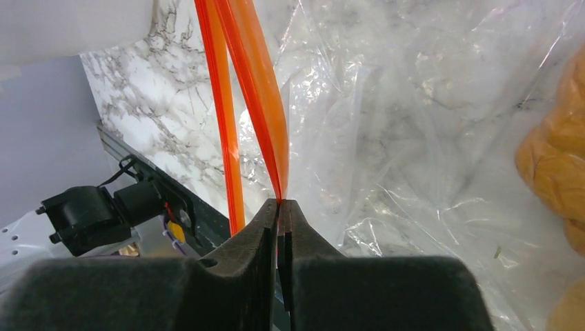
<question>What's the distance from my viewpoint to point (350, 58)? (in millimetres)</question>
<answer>It's 169 millimetres away.</answer>
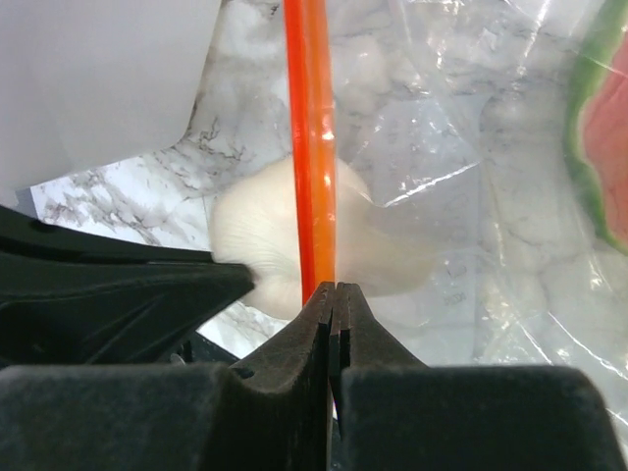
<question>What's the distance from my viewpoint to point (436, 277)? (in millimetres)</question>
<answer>It's 232 millimetres away.</answer>
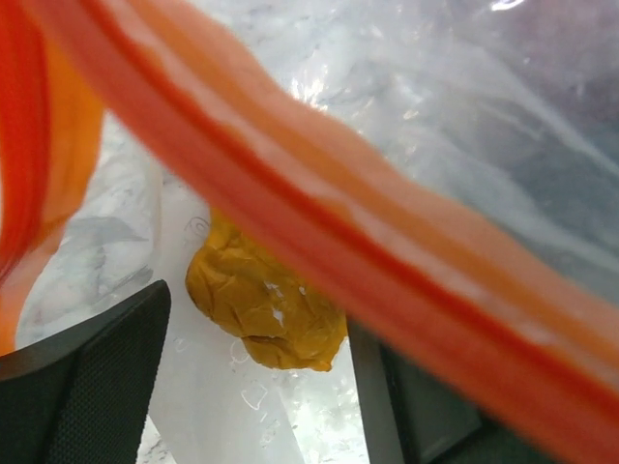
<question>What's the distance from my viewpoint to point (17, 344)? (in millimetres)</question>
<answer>It's 160 millimetres away.</answer>
